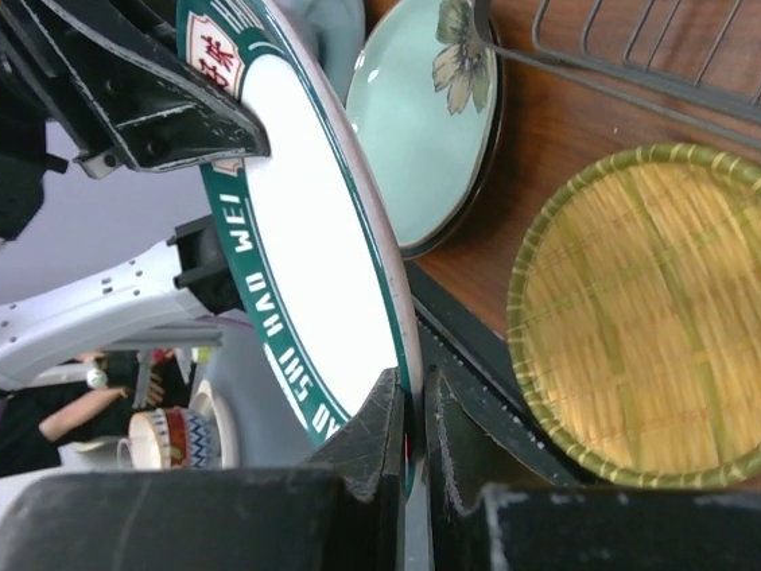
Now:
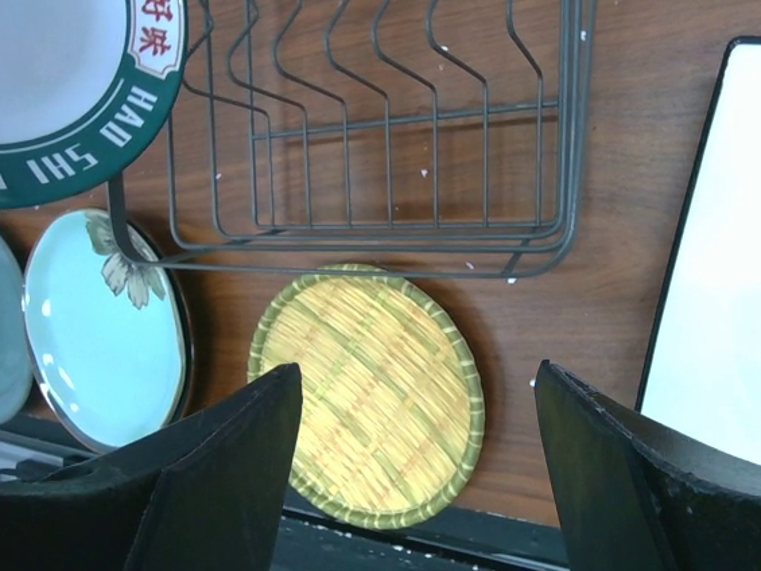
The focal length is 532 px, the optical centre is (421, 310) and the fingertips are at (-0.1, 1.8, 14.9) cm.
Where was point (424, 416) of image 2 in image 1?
[712, 383]
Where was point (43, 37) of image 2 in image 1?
out of view
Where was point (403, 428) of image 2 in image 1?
[673, 381]
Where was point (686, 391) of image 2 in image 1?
out of view
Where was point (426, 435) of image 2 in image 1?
[700, 405]
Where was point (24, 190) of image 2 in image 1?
out of view
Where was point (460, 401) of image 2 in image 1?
out of view
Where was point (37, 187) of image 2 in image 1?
out of view
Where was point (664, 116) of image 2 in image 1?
out of view
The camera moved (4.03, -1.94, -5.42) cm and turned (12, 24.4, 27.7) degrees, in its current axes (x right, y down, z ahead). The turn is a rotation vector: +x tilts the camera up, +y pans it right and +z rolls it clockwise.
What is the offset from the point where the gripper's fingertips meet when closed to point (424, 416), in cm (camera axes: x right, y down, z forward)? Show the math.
Same point in image 1: (712, 383)
Lens distortion: small
Corrected for the turn = (712, 383) rotated by (-12, -24.4, -27.7) degrees = (497, 400)
Shift in x = 497 - 424 = 73 px
Pixels from centre = 497 - 421 = 76 px
Depth = (focal length * move right - pixels from centre * move ahead) / shift = (532 * 4.03 - 76 * (-5.42)) / 73 = (2143.96 - (-411.92)) / 73 = 2555.88 / 73 = 35.0 cm
Right of the camera = (x - centre x) * depth / focal length = (424 - 421) * 35.0 / 532 = 0.2 cm
Down from the camera = (y - centre y) * depth / focal length = (416 - 310) * 35.0 / 532 = 7.0 cm
From the fingertips = (right, down, depth) - fingertips = (0.2, 7.0, 35.0) - (-0.1, 1.8, 14.9) = (0.3, 5.2, 20.1) cm
Between the fingers? no
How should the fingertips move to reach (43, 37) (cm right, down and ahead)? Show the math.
Same point in image 1: out of view, so can't triangulate
Depth ~ 24.3 cm
Right of the camera ~ -17.5 cm
Down from the camera ~ -12.7 cm
From the fingertips = (right, down, depth) - fingertips = (-17.5, -12.7, 24.3) - (-0.1, 1.8, 14.9) = (-17.4, -14.5, 9.4) cm
Between the fingers? no
